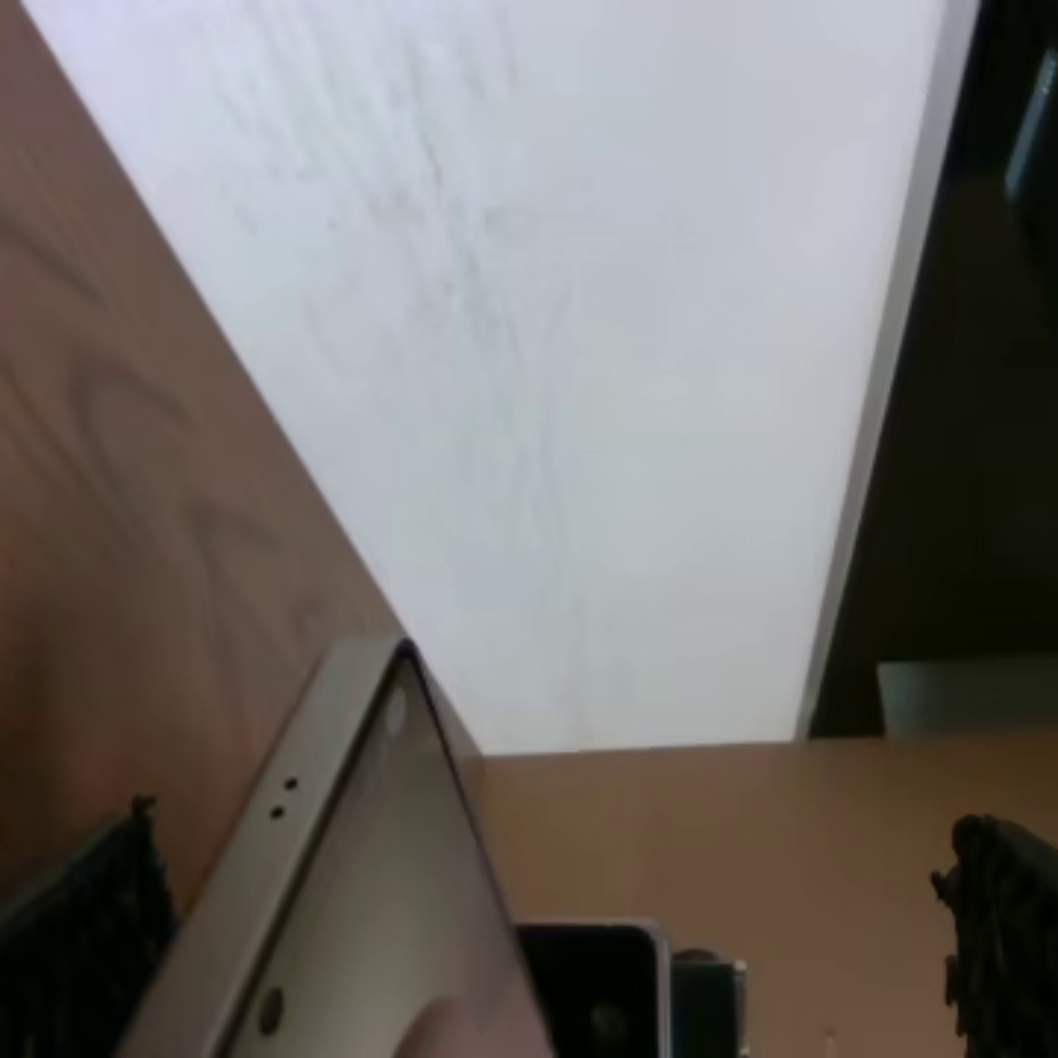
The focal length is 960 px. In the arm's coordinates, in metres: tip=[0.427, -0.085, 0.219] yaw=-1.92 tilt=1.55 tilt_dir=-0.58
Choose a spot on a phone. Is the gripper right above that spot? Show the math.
Phone: at (595, 959)
Spot straight below the gripper: (394, 877)
Offset right in the picture ≈ 0.132 m
Offset up in the picture ≈ 0.056 m (measured parallel to the ground, though from here the point appears below the landing spot)
Picture right, in the arm's axes = (cos(yaw), sin(yaw)) = (cos(-1.92), sin(-1.92)) = (-0.342, -0.940)
Picture up, in the arm's axes = (-sin(yaw), cos(yaw)) = (0.940, -0.342)
Move = offset right * picture right + offset up * picture up = 0.132 * (-0.342, -0.940) + 0.056 * (0.940, -0.342) = (0.007, -0.143) m
Target = tip + move = (0.427, -0.085) + (0.007, -0.143) = (0.434, -0.228) m
Distance to move = sqrt(0.007^2 + (-0.143)^2) = 0.143 m
Lined up (within 0.02 m)? 0.143 >= 0.02, so no
